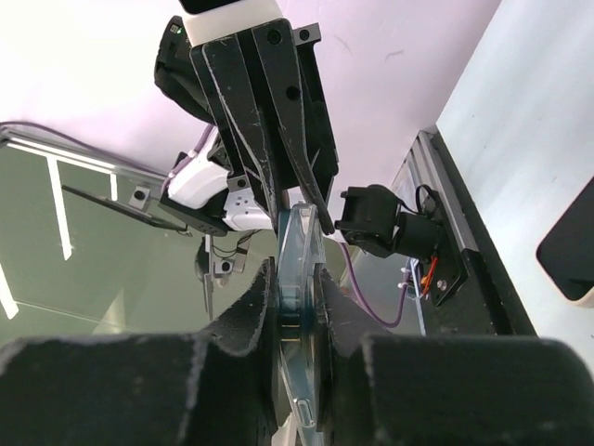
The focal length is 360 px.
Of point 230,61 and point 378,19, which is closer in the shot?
point 230,61

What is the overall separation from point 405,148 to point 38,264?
1.468 m

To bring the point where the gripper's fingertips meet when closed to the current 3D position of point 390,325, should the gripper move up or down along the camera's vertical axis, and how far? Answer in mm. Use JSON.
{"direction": "down", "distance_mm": 153}

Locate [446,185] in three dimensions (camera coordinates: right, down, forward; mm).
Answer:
(230, -63, 570)

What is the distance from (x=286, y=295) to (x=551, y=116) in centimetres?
39.5

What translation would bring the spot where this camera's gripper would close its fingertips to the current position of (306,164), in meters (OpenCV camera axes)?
(0.004, -0.048, 0.039)

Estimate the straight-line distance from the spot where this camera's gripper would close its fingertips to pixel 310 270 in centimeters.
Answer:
2.4

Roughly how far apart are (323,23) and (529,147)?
0.432 metres

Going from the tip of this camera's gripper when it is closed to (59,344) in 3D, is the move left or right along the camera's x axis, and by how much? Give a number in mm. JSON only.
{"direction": "left", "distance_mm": 22}

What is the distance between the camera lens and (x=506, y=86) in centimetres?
47.7

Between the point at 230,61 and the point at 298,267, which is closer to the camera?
the point at 298,267

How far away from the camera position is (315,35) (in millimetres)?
219

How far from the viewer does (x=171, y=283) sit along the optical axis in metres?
1.469

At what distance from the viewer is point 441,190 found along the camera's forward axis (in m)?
0.570

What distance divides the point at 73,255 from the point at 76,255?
0.011 metres

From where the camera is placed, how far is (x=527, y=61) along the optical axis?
0.445 metres

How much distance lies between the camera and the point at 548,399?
3.1 centimetres

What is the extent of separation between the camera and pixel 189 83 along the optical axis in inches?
11.03

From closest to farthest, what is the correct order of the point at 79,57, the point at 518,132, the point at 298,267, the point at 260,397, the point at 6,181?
the point at 260,397 → the point at 298,267 → the point at 518,132 → the point at 79,57 → the point at 6,181

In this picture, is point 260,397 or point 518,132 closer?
point 260,397

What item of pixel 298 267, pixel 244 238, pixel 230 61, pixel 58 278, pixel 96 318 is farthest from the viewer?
pixel 96 318

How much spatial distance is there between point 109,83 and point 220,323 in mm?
836

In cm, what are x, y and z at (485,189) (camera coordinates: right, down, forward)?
(23.4, -4.6, 45.7)

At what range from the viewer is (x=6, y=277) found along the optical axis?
4.925ft

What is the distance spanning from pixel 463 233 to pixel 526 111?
163 millimetres

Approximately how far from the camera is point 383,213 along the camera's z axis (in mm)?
492

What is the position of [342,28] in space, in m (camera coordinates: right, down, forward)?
(0.076, -0.355, 0.651)
